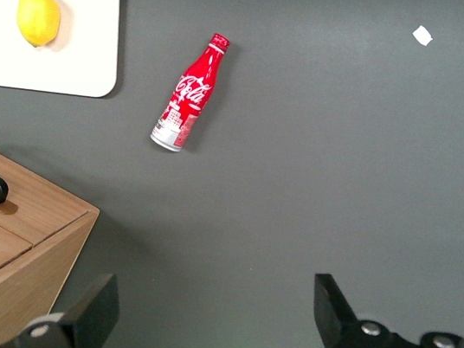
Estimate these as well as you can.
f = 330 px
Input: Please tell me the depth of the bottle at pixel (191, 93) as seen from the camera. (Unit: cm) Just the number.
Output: 48.6
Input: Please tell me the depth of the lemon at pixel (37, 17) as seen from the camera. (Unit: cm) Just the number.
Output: 48.1
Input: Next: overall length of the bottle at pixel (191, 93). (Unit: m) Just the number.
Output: 0.187
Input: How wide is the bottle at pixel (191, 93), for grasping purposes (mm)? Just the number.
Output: 51
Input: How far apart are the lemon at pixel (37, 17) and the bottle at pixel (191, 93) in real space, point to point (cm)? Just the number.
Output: 25.1
